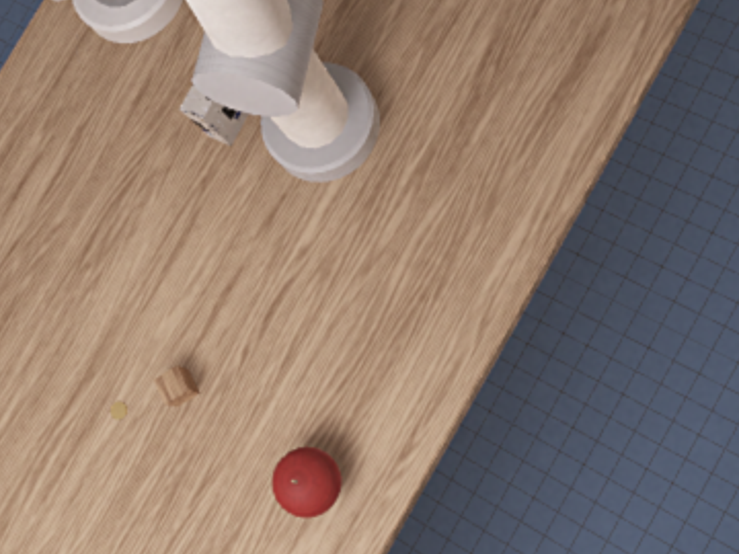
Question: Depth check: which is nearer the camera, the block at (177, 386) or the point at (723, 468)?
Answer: the block at (177, 386)

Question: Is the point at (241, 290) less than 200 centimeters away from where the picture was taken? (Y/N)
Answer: Y

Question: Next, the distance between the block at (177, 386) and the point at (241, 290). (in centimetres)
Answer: roughly 11.3 centimeters

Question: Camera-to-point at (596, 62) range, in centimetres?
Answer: roughly 90.7 centimeters

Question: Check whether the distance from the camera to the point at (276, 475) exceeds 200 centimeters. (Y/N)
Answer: N

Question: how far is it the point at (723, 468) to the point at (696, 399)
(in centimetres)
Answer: roughly 11.9 centimeters

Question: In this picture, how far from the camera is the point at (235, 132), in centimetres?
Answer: roughly 97.4 centimeters

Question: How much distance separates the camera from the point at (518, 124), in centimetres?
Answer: roughly 91.2 centimeters

